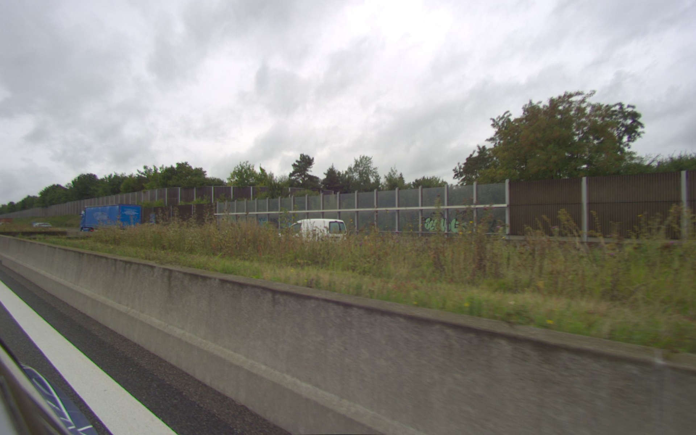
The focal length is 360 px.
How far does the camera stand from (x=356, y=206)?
3022cm

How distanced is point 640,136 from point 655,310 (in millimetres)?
44021

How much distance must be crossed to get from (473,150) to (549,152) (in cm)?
1387

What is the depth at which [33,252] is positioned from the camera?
9483 mm

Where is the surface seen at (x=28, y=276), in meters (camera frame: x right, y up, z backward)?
(-7.87, -1.46, -9.07)

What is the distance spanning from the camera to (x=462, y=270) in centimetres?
430

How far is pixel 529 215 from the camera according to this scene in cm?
2131

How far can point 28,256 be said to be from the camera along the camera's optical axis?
32.2ft

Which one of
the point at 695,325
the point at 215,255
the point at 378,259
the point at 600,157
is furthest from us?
the point at 600,157

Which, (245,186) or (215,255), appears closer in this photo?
(215,255)

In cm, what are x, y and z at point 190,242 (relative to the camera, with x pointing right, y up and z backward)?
(-361, -60, -859)

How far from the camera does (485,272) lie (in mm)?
4086

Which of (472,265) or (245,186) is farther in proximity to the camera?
(245,186)

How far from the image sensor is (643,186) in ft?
58.9

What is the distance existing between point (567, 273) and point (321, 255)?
3.09m

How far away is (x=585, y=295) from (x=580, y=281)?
0.22 m

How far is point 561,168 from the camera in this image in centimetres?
2663

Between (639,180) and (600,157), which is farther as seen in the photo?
(600,157)

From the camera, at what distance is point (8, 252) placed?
12094 millimetres

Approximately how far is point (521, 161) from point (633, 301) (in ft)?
101

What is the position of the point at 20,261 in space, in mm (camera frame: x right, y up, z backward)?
(-9317, -1288, -10476)

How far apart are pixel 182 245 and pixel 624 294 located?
26.5 ft

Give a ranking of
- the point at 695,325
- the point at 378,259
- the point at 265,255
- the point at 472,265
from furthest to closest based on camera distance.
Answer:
the point at 265,255
the point at 378,259
the point at 472,265
the point at 695,325
